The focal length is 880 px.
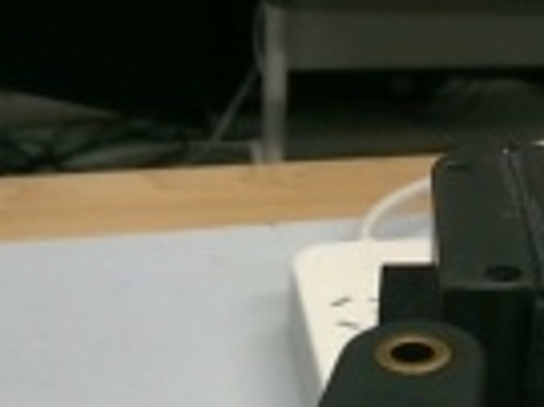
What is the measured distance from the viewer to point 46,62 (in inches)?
78.03

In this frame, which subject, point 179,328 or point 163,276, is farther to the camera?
point 163,276

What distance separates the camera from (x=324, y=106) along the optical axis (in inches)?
89.94

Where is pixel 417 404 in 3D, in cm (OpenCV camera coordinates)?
(1.2, 1.6, 7.0)

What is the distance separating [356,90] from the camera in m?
2.315

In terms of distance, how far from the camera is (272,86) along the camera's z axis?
181.2 cm

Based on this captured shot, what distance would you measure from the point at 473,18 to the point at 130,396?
176.4cm

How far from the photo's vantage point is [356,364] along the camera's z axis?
0.076 metres

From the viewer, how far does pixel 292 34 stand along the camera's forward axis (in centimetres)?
188.0

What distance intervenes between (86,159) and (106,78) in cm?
17.9

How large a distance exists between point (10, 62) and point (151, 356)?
1.749 metres

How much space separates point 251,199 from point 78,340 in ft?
0.499

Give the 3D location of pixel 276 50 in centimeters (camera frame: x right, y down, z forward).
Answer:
(1.5, -29.9, 176.9)

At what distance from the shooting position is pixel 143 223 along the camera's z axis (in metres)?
0.451

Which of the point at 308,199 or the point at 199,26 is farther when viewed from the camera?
the point at 199,26

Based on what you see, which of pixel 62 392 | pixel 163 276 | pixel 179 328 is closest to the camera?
pixel 62 392

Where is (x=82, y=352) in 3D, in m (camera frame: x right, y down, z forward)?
(-0.069, 0.056, 0.342)

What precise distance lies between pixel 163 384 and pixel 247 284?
71mm

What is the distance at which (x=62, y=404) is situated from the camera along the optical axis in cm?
31.7

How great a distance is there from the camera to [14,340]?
35.0 centimetres

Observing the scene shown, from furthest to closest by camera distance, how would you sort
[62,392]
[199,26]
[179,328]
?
[199,26]
[179,328]
[62,392]

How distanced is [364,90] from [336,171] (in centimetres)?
184.9

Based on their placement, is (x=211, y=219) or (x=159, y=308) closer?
(x=159, y=308)
